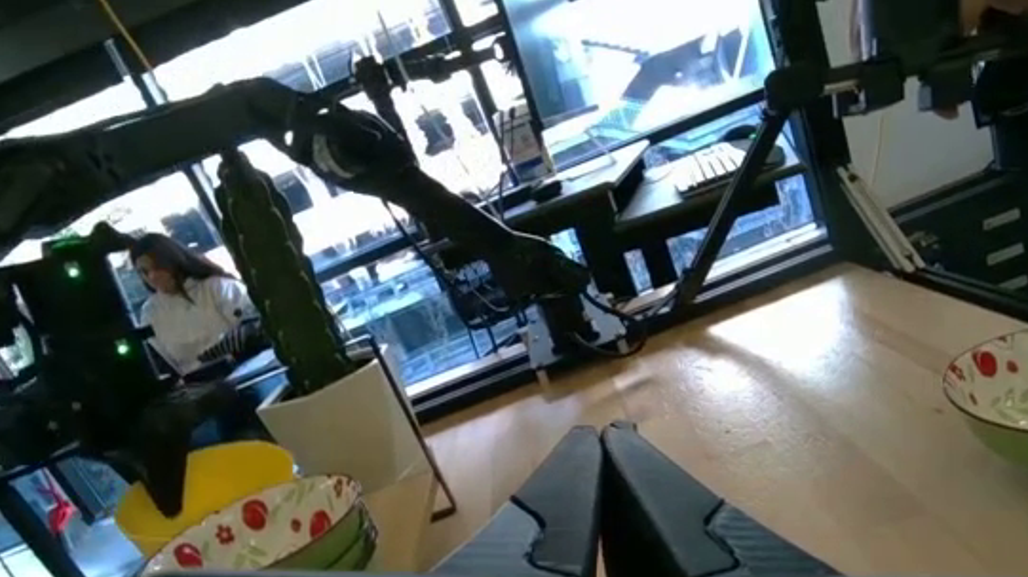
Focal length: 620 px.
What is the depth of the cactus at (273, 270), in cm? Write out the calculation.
True span ≈ 6.0 cm
Opposite edges: (246, 282), (307, 256)
Span in pixels = √((307 - 246)² + (282 - 256)²) = 66 px
Distance from the camera = focal length · true span / span in pixels = 620 · 6.0 / 66 = 56.4 cm
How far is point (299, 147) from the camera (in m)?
0.56
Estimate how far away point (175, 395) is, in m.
0.46
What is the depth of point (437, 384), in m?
0.85
